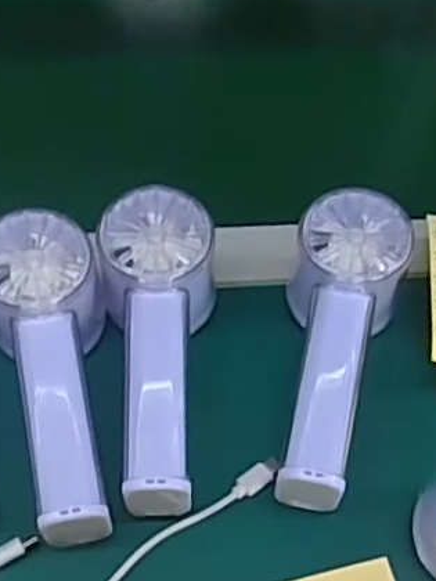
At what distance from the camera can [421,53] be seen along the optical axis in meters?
0.900

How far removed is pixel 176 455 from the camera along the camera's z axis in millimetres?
336

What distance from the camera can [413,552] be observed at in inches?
13.38

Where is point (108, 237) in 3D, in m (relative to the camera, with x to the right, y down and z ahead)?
(-0.053, -0.023, 0.392)

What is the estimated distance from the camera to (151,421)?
345 mm

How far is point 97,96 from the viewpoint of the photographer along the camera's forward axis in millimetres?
842

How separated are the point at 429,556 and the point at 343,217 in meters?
0.166

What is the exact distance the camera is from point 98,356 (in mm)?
411

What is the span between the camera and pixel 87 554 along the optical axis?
342 mm

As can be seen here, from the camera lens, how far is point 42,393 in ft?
1.153

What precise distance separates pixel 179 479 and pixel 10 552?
0.274 ft

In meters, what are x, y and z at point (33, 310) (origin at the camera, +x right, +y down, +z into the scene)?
(-0.086, 0.011, 0.373)

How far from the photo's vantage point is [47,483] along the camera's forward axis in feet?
1.083

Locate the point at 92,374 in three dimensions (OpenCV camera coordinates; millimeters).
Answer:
(-65, 45, 410)
